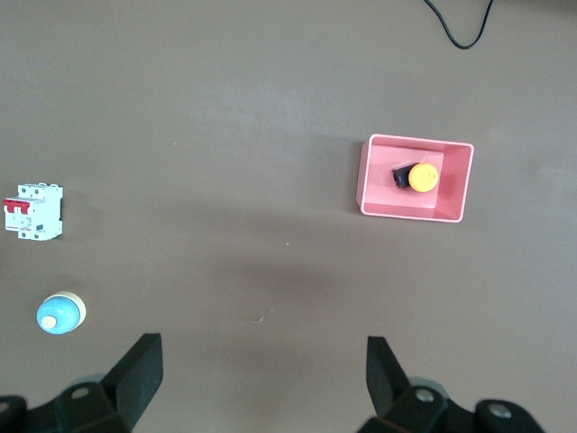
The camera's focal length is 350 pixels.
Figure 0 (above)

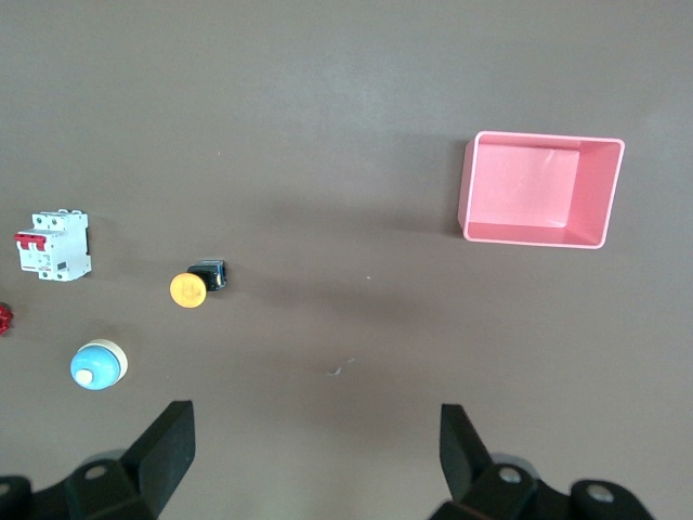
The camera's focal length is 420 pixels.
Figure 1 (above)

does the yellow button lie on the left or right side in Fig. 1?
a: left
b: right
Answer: a
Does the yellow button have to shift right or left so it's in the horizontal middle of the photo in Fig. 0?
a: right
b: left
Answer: b
